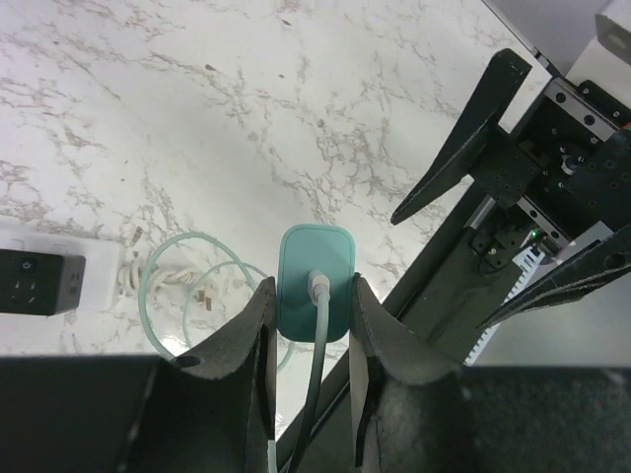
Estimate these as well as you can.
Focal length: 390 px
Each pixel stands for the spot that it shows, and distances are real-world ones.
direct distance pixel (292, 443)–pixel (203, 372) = 49 centimetres.
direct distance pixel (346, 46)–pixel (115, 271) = 43 centimetres.
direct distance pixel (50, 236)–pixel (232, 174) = 22 centimetres.
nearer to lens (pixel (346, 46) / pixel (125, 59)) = Pixel (125, 59).
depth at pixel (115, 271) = 44 centimetres.
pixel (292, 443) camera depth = 49 centimetres.
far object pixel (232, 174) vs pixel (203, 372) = Pixel (232, 174).
